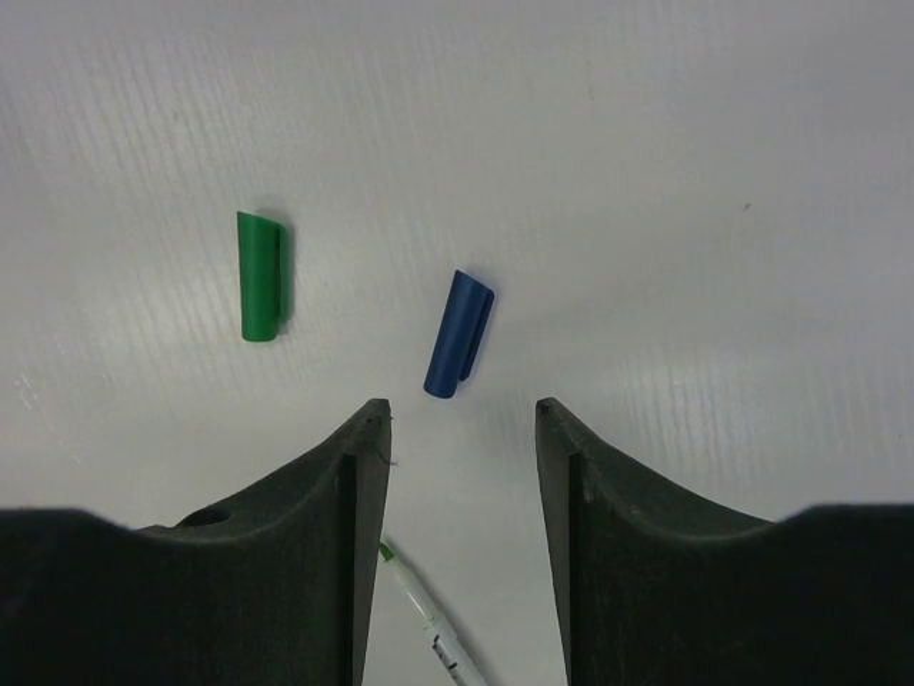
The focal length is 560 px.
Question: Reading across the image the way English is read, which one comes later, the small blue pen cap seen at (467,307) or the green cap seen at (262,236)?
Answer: the small blue pen cap

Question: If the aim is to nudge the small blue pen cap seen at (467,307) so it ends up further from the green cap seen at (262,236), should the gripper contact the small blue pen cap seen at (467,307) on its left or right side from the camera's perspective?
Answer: left

